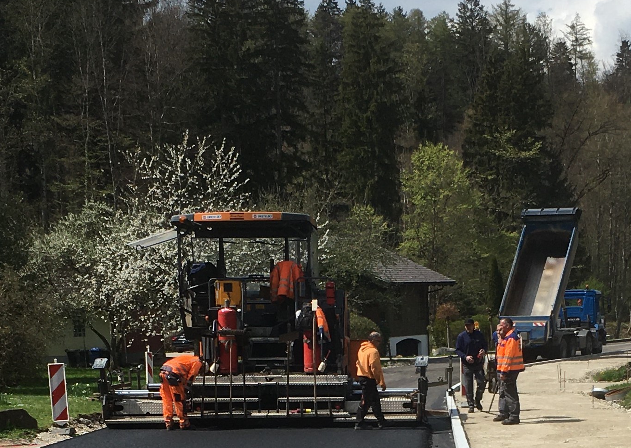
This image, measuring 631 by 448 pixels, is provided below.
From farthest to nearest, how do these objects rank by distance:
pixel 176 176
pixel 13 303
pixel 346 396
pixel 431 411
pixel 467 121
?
pixel 467 121
pixel 176 176
pixel 13 303
pixel 431 411
pixel 346 396

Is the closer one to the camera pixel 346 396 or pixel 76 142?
pixel 346 396

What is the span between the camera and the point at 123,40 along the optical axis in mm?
56179

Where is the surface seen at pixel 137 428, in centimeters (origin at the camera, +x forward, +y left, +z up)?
(1719, 263, -303)

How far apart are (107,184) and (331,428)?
3753 cm

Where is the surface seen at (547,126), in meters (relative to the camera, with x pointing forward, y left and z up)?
(69.66, -14.36, 6.03)

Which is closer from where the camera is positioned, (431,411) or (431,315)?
(431,411)

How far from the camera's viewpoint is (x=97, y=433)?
54.5ft

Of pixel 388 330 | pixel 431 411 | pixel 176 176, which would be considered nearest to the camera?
pixel 431 411

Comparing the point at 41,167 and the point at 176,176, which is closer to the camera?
the point at 176,176

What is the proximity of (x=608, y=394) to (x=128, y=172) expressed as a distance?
3346 centimetres

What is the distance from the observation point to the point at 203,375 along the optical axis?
17.0 m

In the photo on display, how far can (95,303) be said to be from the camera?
36379 millimetres

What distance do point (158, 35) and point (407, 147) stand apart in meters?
20.1

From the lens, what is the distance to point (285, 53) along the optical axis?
6063 cm

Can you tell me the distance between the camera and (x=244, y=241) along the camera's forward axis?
19.5 metres

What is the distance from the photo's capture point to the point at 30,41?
56.1 meters

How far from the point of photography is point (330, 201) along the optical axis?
52.8m

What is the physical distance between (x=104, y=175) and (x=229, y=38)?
10645 millimetres

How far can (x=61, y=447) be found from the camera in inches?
581

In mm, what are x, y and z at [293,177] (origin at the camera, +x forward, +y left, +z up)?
(58837, 1106, 2384)

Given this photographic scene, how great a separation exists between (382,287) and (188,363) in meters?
31.4

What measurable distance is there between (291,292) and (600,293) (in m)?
31.2
